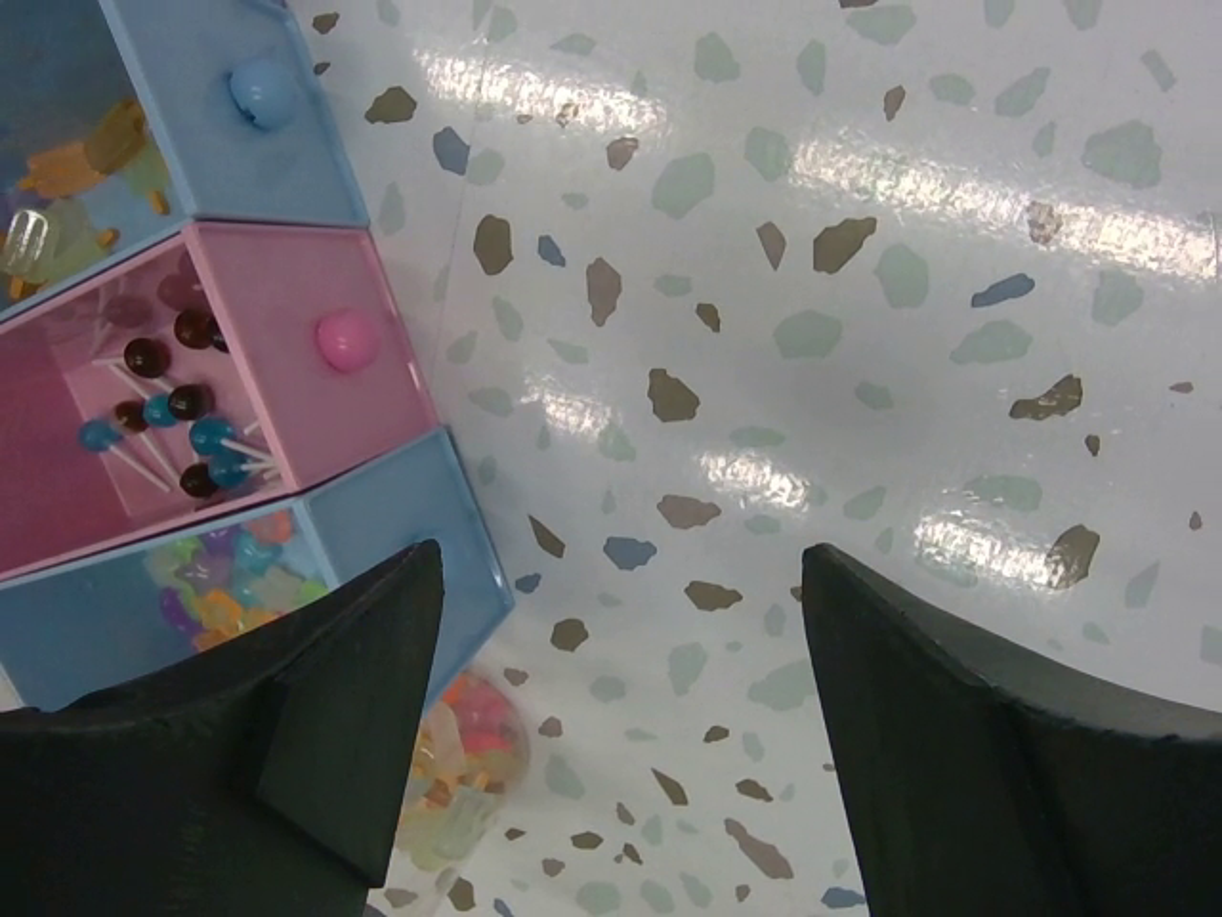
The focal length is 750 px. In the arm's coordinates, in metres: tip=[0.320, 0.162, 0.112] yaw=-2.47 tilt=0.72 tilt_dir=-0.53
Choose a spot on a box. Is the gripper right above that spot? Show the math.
Box: pixel (384, 392)
Going straight down, the gripper lands at: (716, 462)
Error right in the image ≈ -0.106 m
Error up in the image ≈ 0.022 m
Image right, in the arm's axes = (cos(yaw), sin(yaw)) = (cos(-2.47), sin(-2.47)) = (-0.783, -0.622)
Image up, in the arm's axes = (-sin(yaw), cos(yaw)) = (0.622, -0.783)
Move = error right × image right + error up × image up = -0.106 × (-0.783, -0.622) + 0.022 × (0.622, -0.783) = (0.097, 0.049) m
New position = tip + move = (0.320, 0.162) + (0.097, 0.049) = (0.417, 0.211) m
Distance to move = √(0.097² + 0.049²) = 0.109 m
Lined up (within 0.02 m)? 0.109 ≥ 0.02, so no
